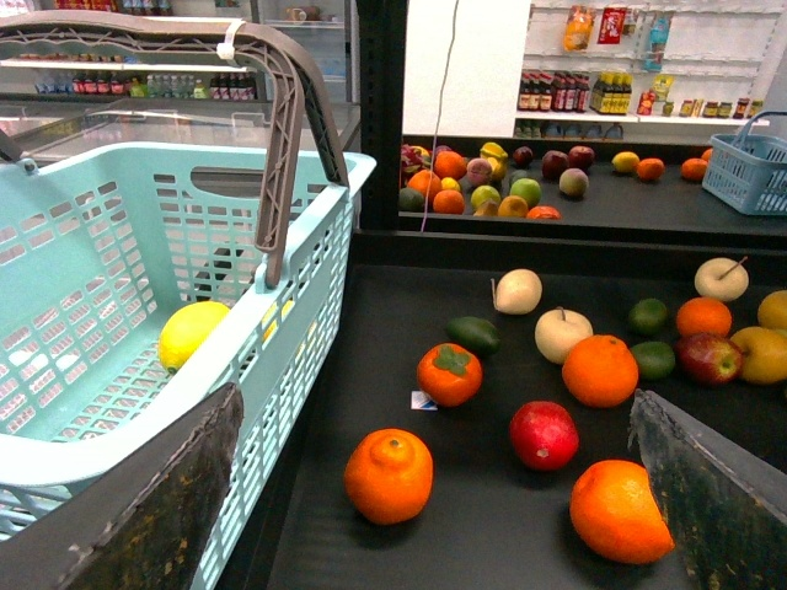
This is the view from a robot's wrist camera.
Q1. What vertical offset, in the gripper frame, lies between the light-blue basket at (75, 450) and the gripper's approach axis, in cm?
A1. Down by 5.3 centimetres

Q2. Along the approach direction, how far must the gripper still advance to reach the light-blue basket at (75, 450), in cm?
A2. About 3.6 centimetres

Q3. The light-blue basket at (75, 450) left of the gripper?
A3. Yes

